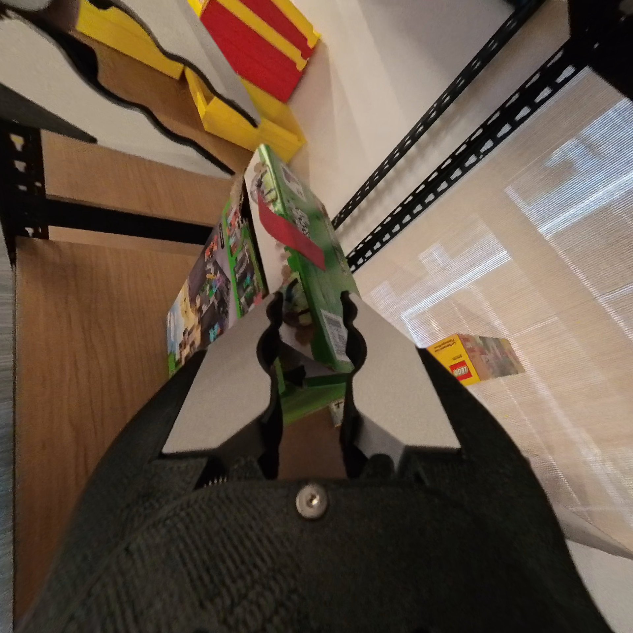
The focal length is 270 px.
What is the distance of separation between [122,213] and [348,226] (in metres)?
0.501

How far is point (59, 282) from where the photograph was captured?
32.7cm

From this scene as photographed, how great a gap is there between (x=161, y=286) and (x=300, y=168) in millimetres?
638

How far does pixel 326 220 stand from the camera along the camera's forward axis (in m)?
0.250

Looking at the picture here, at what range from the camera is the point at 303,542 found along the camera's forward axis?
45 millimetres

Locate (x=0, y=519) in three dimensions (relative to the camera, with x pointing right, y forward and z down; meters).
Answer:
(-1.081, 0.909, 0.693)

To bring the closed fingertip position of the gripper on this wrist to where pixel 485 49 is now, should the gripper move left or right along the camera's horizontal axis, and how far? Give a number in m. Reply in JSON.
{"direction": "right", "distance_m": 0.296}

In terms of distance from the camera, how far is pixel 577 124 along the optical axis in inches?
15.66

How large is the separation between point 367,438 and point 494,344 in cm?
40.9

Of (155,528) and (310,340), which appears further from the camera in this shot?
(310,340)

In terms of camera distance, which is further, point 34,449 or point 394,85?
point 394,85

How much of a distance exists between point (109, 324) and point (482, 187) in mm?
642

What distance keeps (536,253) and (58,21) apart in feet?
1.909

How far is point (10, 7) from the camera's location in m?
0.105

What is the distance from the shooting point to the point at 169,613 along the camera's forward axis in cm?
3.8

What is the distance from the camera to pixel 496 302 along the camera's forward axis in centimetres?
48.6

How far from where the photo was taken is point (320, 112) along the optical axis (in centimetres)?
77.7

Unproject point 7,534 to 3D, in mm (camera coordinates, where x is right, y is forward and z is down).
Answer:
(-1049, 901, 741)

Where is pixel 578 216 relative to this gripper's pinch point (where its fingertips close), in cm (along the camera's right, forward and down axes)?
(39.9, 25.1, -13.8)

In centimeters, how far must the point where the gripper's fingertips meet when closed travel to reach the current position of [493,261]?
47.3

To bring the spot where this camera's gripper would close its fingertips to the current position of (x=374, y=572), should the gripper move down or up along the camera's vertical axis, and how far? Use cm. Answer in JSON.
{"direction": "down", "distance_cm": 5.4}

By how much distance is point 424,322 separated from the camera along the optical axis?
582mm

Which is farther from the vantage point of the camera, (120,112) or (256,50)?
(256,50)

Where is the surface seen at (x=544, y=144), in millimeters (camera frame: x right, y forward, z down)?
(367, 427, -277)

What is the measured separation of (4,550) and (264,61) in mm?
1741

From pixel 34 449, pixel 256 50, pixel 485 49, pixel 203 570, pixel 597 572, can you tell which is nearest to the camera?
pixel 203 570

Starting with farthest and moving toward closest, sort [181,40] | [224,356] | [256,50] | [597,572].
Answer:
[256,50], [597,572], [181,40], [224,356]
